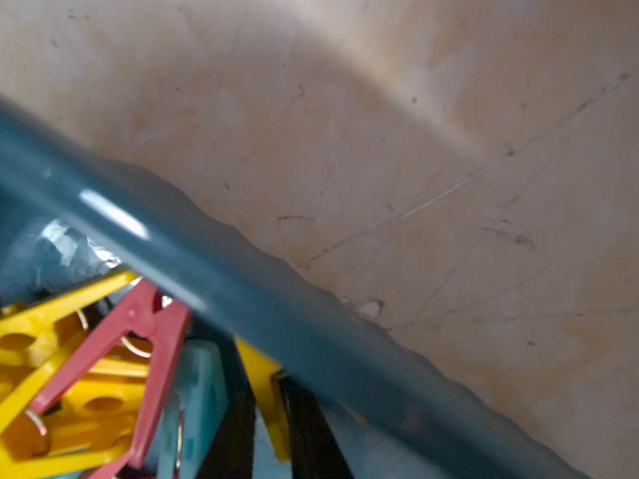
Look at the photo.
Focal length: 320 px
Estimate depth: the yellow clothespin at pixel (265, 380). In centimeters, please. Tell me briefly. Looks like 8.9 centimeters.
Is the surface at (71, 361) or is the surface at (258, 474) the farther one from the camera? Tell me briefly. That's the surface at (258, 474).
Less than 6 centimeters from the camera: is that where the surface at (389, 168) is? no
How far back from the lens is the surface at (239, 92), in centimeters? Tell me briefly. The camera is 8.8 centimeters from the surface at (239, 92).
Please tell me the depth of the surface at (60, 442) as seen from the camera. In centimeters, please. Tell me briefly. Maybe 7.6 centimeters.
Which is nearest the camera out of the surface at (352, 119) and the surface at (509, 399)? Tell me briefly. Going with the surface at (352, 119).
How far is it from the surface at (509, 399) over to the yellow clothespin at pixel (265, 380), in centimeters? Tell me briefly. The distance is about 8.1 centimeters.
